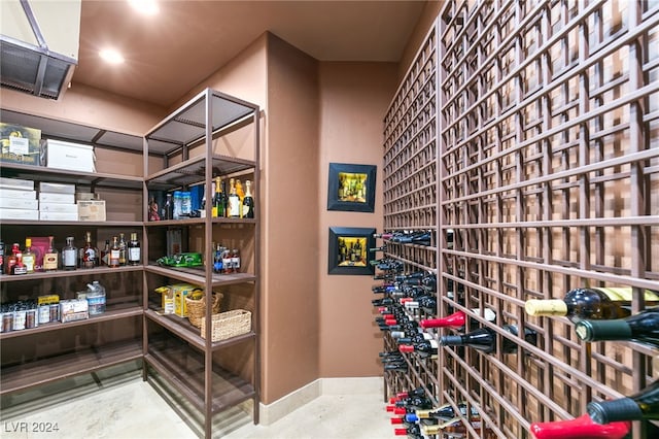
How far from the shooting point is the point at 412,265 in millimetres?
1440

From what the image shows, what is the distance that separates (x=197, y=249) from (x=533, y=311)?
2609 mm

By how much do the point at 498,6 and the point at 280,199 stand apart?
4.92 ft

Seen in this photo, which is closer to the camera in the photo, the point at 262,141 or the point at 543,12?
the point at 543,12

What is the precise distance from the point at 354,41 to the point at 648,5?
182 cm

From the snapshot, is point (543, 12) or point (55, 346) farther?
point (55, 346)

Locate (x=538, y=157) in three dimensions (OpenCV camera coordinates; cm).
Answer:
(50, -15, 66)

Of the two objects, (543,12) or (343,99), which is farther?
(343,99)

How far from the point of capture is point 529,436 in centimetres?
73

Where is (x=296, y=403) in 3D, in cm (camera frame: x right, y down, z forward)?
(-24, 129, 195)

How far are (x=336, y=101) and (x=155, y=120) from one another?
1971 mm

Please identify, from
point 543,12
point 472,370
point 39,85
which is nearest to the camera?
point 543,12

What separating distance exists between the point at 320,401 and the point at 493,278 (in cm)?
176

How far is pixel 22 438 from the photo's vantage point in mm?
1712

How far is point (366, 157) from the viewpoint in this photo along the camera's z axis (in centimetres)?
222

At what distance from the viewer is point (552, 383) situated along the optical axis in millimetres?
603

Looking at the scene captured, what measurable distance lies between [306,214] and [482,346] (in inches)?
59.8

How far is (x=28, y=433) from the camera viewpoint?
1752mm

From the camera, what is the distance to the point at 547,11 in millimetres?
600

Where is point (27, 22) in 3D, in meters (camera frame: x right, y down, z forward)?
(-1.37, -0.89, 1.25)

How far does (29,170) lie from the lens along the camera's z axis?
1.92 m

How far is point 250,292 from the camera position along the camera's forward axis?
1936 mm

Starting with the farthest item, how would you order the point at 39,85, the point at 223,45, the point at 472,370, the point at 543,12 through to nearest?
the point at 223,45 > the point at 39,85 > the point at 472,370 > the point at 543,12
